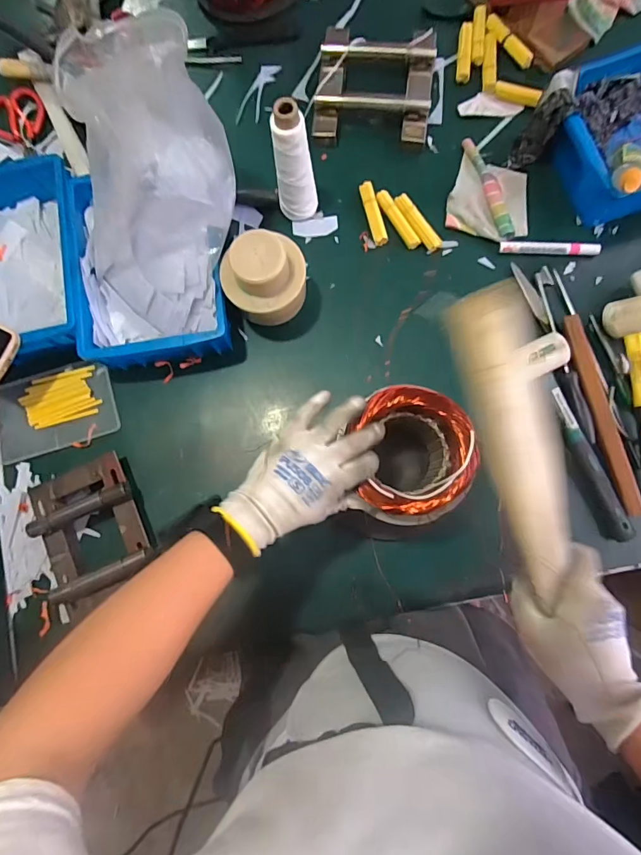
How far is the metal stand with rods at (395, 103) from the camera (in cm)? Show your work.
Edges: (312, 99), (432, 99)
Physical span across the line of sight: about 18.7 cm
Span in pixels = 432 - 312 = 120 px
Focal length: about 430 px
Distance from the camera = focal length * physical span / span in pixels = 430 * 18.7 / 120 = 67.0 cm
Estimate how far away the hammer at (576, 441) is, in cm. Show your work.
Edges: (541, 336), (614, 540)
Physical span across the line of sight: about 28.2 cm
Span in pixels = sqrt((614 - 541)^2 + (540 - 336)^2) = 217 px
Distance from the camera = focal length * physical span / span in pixels = 430 * 28.2 / 217 = 55.9 cm
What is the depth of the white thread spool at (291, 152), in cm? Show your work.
Edges: (286, 97), (300, 221)
Physical span across the line of sight: about 17.0 cm
Span in pixels = sqrt((300 - 286)^2 + (221 - 97)^2) = 125 px
Distance from the camera = focal length * physical span / span in pixels = 430 * 17.0 / 125 = 58.5 cm
